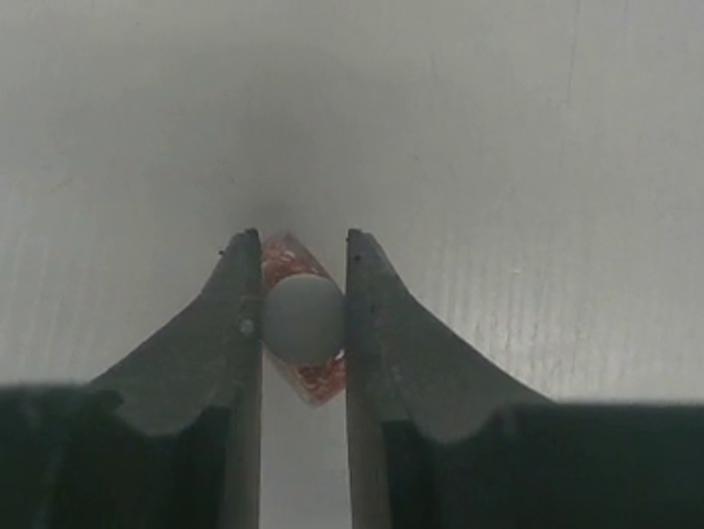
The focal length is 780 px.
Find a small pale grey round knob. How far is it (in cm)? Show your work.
Pixel: (303, 311)
Endpoints: (303, 275), (303, 364)
Apparent size = 364 - 275 = 89 px
True size ≈ 1.4 cm
Distance = focal length * true size / apparent size = 780 * 1.4 / 89 = 12.3 cm
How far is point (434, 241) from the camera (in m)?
0.20
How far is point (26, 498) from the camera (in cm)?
3.2
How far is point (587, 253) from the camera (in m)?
0.20
